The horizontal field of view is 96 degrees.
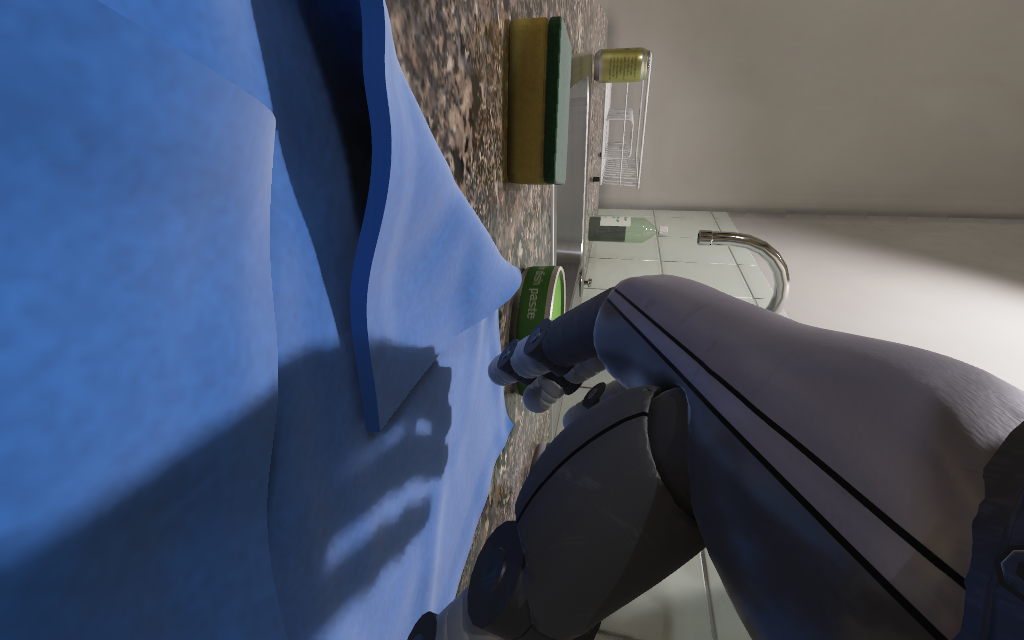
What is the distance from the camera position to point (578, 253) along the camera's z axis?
1.04m

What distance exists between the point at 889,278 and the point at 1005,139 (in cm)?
74.3

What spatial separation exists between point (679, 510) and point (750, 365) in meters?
0.03

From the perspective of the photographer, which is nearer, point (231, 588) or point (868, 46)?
point (231, 588)

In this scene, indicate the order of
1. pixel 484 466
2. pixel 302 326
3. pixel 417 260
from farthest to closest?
pixel 484 466, pixel 417 260, pixel 302 326

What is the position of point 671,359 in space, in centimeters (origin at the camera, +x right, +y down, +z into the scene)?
(2.8, 0.7, 8.2)

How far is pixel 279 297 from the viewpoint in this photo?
95 mm

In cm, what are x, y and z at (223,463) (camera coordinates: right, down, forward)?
(-4.5, 2.2, 7.2)

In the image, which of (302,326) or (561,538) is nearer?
(561,538)

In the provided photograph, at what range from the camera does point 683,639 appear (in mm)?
477

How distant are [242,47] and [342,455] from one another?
95 millimetres

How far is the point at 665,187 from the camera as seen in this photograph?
1.69 metres

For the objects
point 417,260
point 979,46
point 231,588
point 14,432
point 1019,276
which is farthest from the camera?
point 979,46

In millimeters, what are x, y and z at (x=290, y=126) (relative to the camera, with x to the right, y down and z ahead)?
(-46, -40, 96)

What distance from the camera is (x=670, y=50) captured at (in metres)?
1.48

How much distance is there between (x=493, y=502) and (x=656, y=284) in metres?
0.27

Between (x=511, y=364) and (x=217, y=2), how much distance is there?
13.6 cm

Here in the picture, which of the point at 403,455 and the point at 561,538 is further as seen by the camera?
the point at 403,455

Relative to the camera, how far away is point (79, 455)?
0.05 metres

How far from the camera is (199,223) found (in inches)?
2.47

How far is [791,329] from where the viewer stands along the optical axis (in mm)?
70

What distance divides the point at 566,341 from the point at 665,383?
66 mm

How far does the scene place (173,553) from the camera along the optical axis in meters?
0.07
